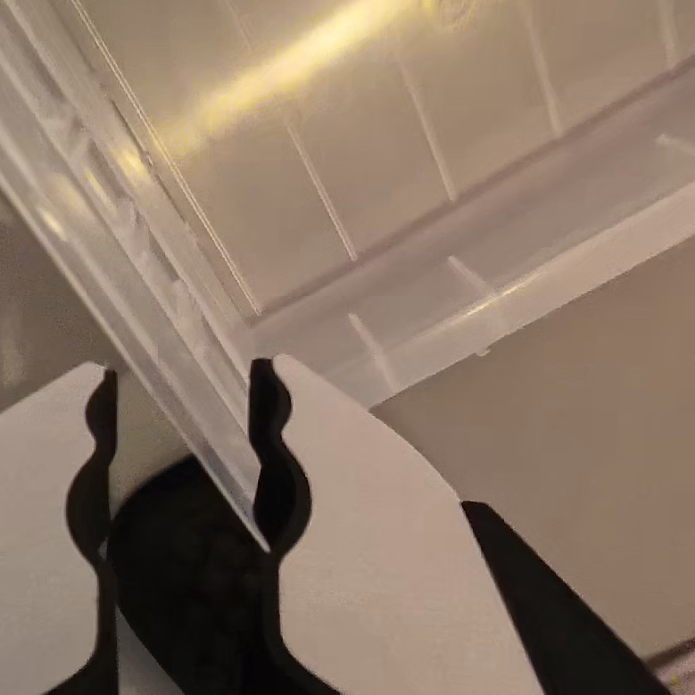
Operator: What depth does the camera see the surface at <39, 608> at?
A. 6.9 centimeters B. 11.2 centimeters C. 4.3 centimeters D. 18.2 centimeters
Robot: A
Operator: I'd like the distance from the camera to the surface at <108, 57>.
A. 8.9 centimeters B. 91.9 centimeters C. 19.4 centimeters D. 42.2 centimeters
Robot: C
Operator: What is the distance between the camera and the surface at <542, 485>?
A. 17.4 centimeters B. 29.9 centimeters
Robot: B
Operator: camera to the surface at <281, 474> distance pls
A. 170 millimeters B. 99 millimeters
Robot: B
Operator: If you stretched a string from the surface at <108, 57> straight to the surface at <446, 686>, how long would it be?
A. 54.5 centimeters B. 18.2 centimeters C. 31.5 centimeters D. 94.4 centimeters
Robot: B
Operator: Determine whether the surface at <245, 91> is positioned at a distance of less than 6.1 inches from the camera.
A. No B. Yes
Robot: A
